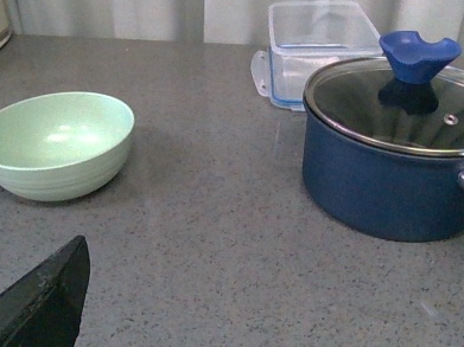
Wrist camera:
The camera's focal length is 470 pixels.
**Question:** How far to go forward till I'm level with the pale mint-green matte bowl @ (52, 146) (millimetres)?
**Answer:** ~323 mm.

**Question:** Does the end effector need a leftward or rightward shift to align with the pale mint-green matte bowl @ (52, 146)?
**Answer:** Left.

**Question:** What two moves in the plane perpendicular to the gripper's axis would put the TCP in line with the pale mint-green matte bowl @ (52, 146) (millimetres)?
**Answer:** 190 mm to the left / 165 mm down.

